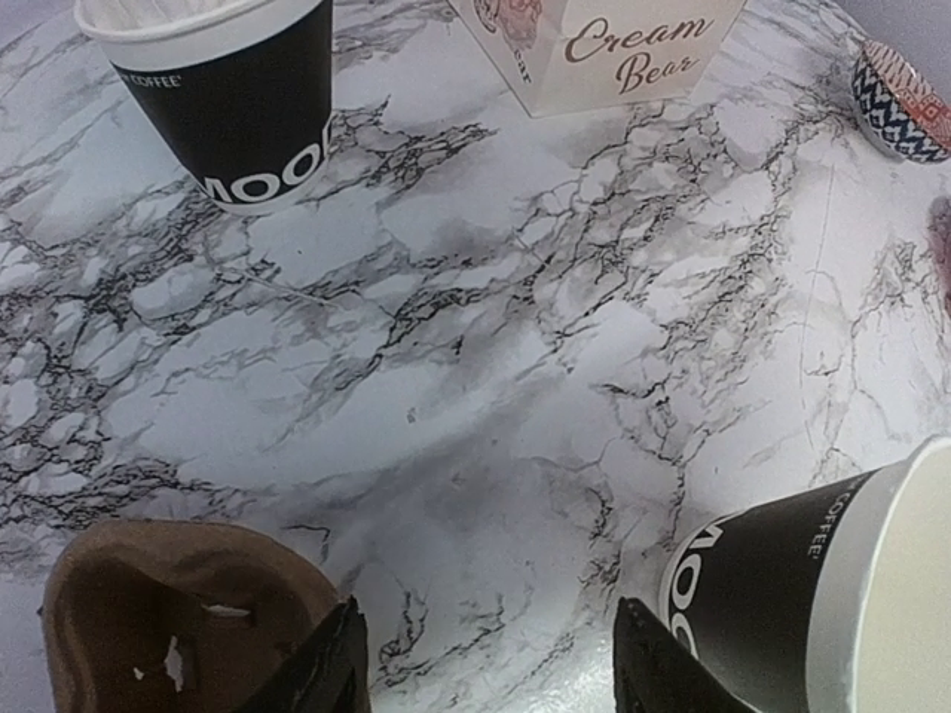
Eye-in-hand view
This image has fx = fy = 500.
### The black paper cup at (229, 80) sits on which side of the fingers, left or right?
left

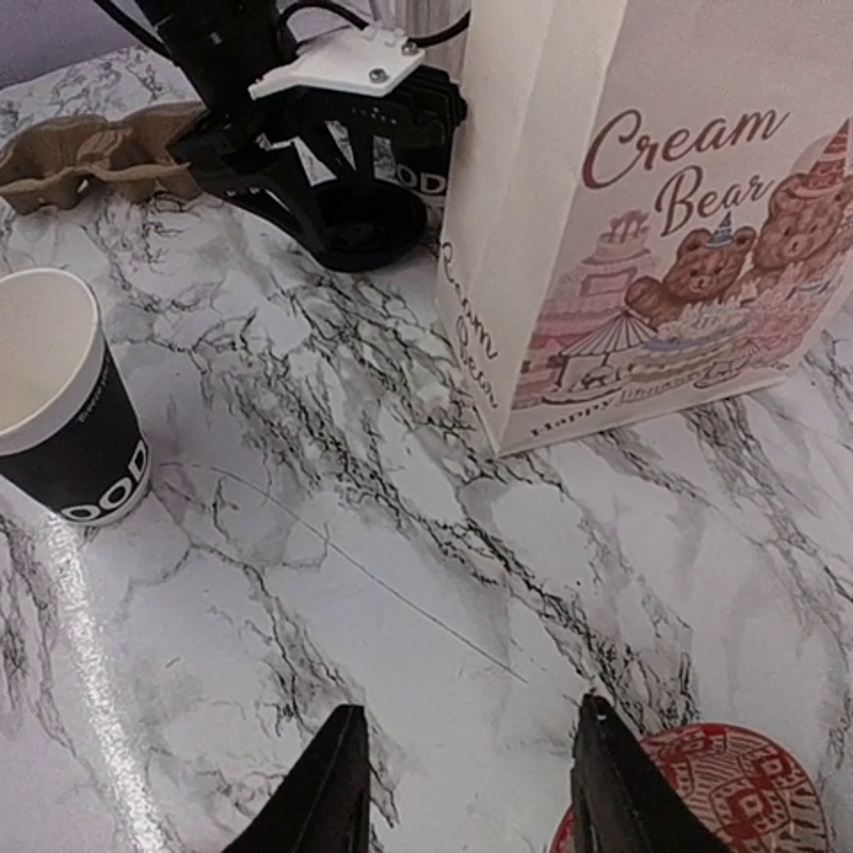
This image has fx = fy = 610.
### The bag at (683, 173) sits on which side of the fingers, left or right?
right

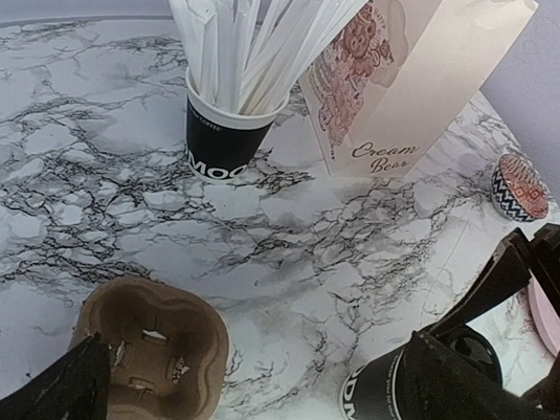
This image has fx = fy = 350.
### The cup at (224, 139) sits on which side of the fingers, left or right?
left

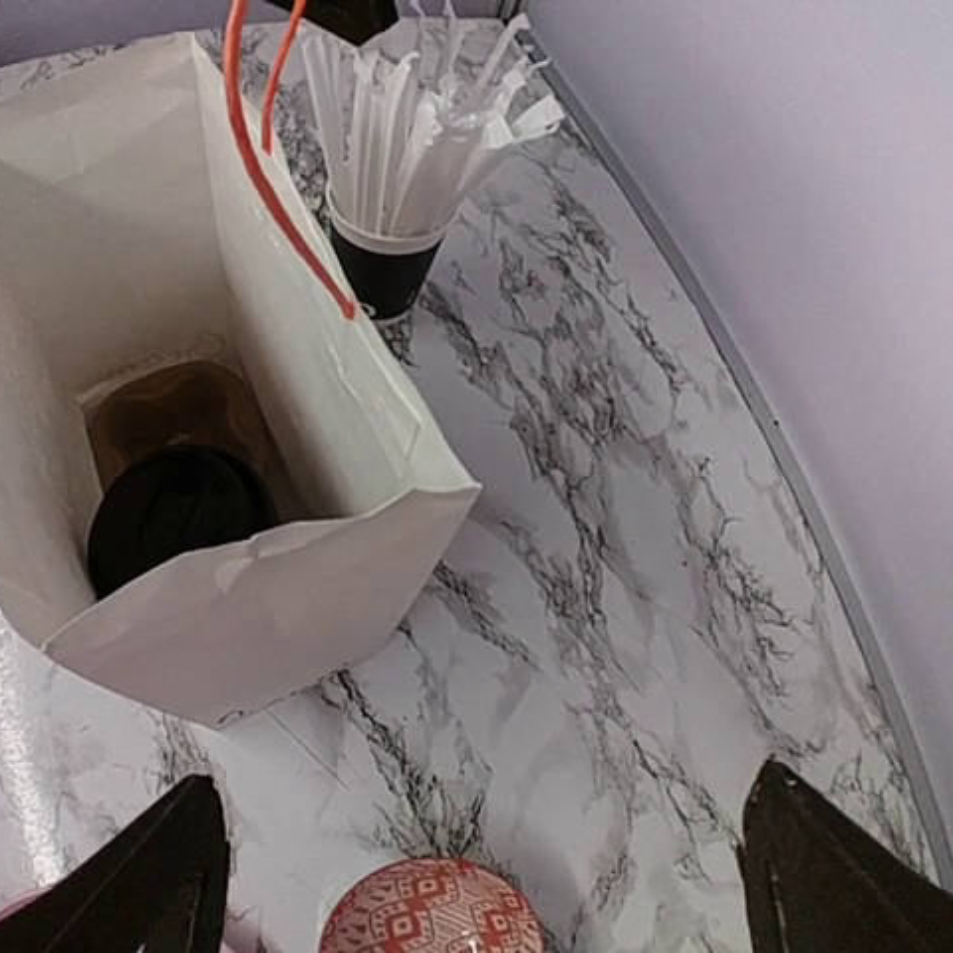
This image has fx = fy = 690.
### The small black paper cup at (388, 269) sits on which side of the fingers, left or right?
left

